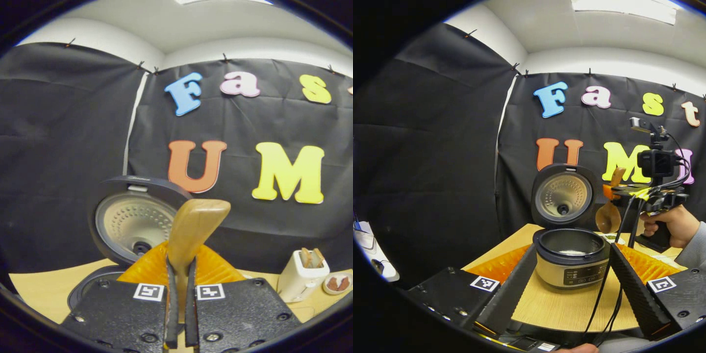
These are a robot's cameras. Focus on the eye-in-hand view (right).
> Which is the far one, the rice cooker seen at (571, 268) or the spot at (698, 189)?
It would be the spot at (698, 189).
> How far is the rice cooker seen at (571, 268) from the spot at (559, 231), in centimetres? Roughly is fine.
Straight line: 20 cm.
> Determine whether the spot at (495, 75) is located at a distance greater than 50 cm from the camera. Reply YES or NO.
YES
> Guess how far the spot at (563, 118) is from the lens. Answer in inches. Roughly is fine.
I'd say 39 in.
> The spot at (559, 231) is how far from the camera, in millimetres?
I'd say 494 mm.
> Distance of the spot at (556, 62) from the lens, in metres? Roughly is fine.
Somewhere near 1.07 m.
